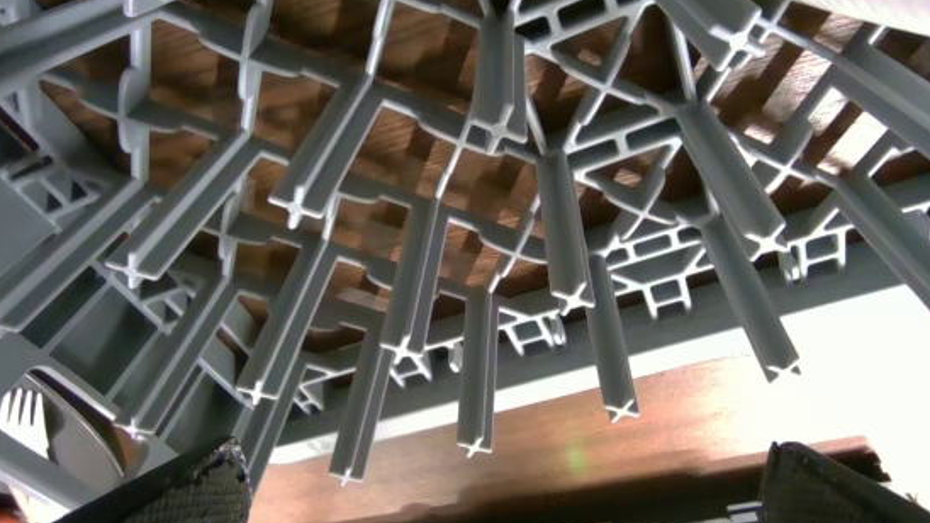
Q: For alignment with the rack @ (476,303), is a left correction of the hand required? (Y/N)
A: Y
Q: Would the rack @ (476,303) remain out ahead of the end effector after it moves 7 cm forward? (Y/N)
A: Y
